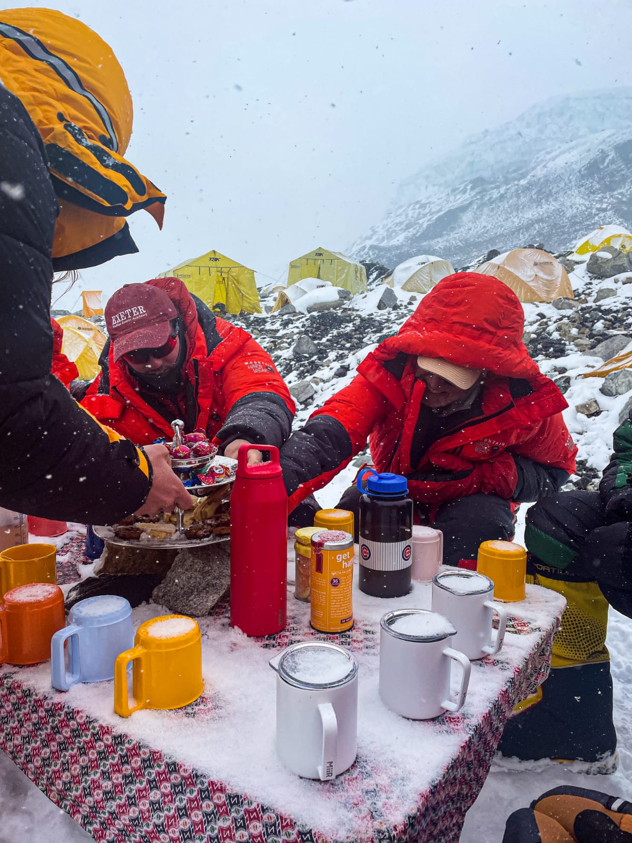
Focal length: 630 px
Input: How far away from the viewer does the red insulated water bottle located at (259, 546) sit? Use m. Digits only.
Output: 0.919
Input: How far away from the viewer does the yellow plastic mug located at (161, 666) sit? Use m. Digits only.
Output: 0.769
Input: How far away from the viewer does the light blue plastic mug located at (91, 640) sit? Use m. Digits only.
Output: 0.825
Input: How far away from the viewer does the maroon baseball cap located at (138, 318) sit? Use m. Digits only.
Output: 1.616
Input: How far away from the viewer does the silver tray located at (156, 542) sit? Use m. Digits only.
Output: 1.010
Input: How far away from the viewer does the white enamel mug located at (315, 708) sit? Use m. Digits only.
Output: 0.653
